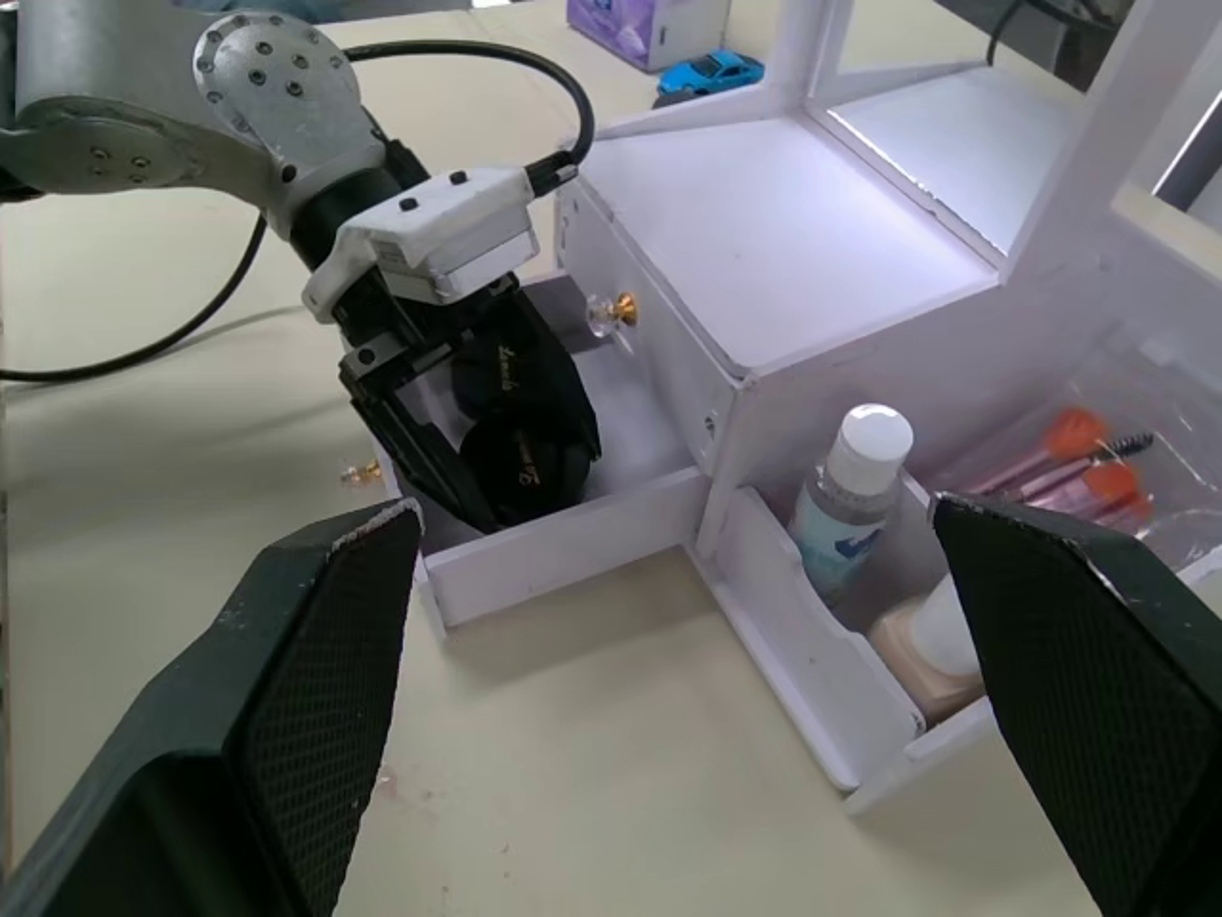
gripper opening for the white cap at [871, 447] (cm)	2.1
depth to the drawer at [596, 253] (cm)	32.2
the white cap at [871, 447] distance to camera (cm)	23.6
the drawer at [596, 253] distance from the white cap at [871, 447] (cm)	14.9
